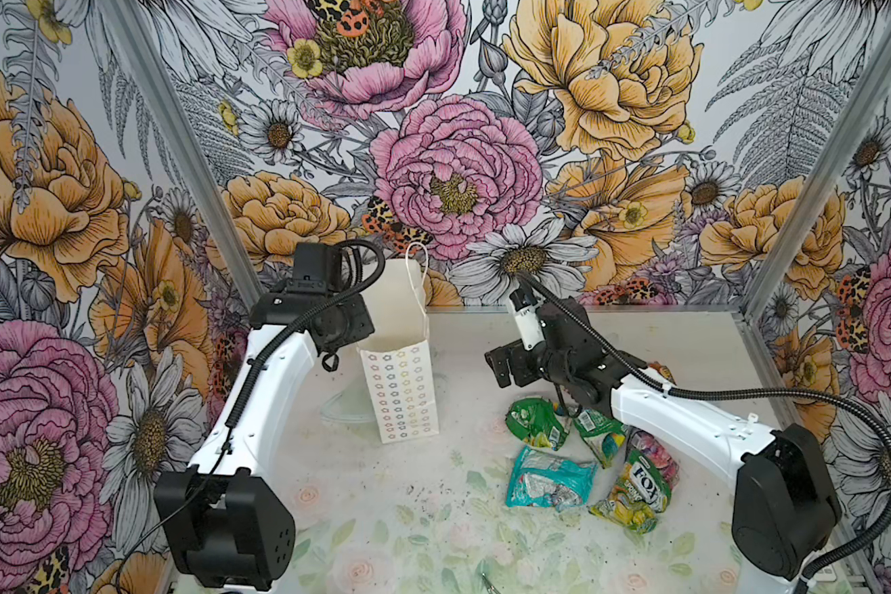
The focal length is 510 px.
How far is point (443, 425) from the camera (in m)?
1.028
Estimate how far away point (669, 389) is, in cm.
58.3
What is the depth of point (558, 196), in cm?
104.6
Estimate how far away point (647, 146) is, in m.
0.969
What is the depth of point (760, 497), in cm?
47.5
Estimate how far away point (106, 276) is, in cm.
76.5
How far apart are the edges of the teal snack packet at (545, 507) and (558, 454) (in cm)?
9.8
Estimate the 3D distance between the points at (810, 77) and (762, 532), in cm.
80.0
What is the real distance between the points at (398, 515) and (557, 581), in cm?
29.5
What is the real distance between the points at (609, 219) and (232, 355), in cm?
87.8
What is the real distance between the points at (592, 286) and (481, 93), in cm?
51.7
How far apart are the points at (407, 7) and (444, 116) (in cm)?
17.5
